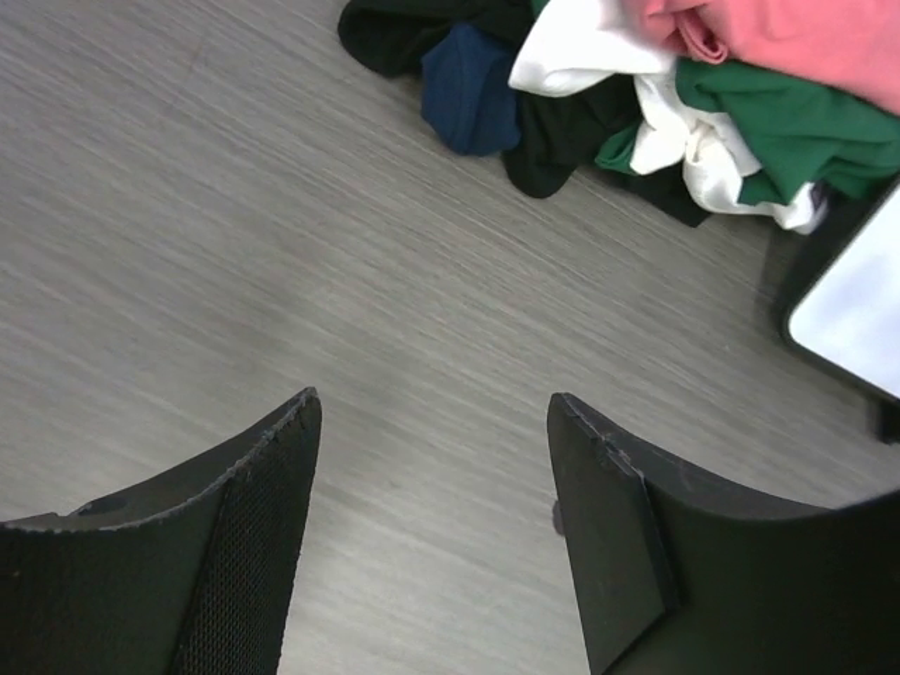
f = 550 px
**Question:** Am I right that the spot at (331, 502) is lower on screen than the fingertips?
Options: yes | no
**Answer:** yes

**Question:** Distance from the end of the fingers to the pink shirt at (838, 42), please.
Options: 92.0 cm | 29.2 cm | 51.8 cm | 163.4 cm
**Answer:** 29.2 cm

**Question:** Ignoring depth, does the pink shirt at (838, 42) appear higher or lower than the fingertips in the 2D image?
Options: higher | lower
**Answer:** higher

